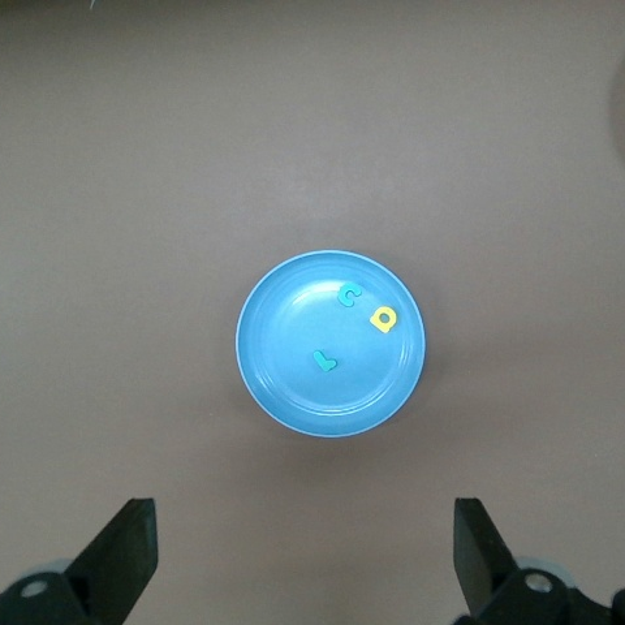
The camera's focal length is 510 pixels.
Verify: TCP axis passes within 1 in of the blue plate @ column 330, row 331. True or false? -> true
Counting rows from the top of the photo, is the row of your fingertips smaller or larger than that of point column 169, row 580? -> smaller
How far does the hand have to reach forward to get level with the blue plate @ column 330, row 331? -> 38.3 cm
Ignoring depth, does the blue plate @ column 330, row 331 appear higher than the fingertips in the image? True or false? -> true
